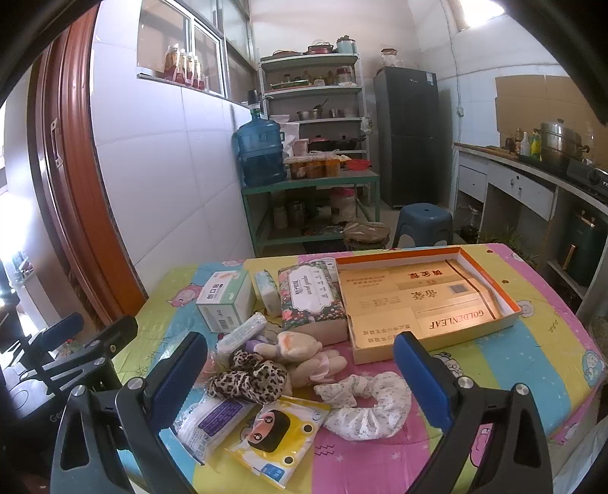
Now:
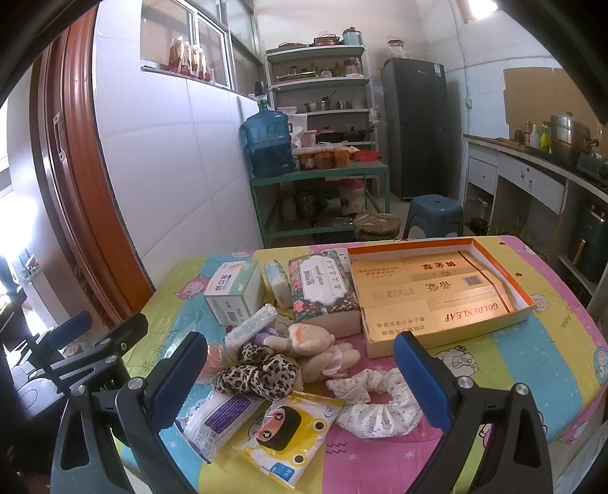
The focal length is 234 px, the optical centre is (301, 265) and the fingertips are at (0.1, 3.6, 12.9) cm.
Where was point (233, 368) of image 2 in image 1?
[225, 373]
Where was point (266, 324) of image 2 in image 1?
[256, 331]
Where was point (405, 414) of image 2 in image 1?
[390, 417]
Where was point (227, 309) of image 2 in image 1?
[218, 317]
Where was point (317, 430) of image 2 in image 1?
[305, 432]
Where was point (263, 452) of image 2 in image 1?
[254, 453]
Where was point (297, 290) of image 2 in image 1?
[286, 299]
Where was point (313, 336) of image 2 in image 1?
[301, 343]
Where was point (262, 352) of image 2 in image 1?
[252, 358]
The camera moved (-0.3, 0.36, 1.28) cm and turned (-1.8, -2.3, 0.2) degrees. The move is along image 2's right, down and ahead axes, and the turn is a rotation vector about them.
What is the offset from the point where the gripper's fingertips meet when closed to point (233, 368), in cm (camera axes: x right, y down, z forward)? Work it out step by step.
Match in image 1: (225, 373)
Lens distortion: too large to triangulate
Estimated depth ≈ 23.2 cm
Right of the camera ≈ -7.4 cm
Down from the camera ≈ 11.3 cm
From the fingertips = (right, down, depth) - fingertips = (-7.4, 11.3, 23.2) - (0.1, 3.6, 12.9) = (-7.5, 7.7, 10.3) cm
Between the fingers? no
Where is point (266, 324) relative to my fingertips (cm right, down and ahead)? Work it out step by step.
Match in image 1: (256, 331)
Lens distortion: small
Corrected for the turn = (256, 331) rotated by (1.8, 2.3, -0.2) degrees = (266, 323)
Parallax in y = 323 - 324 = -1 px, too small to triangulate
Estimated depth ≈ 29.0 cm
Right of the camera ≈ -4.4 cm
Down from the camera ≈ 7.5 cm
From the fingertips = (right, down, depth) - fingertips = (-4.4, 7.5, 29.0) - (0.1, 3.6, 12.9) = (-4.5, 3.9, 16.1) cm
Between the fingers? no
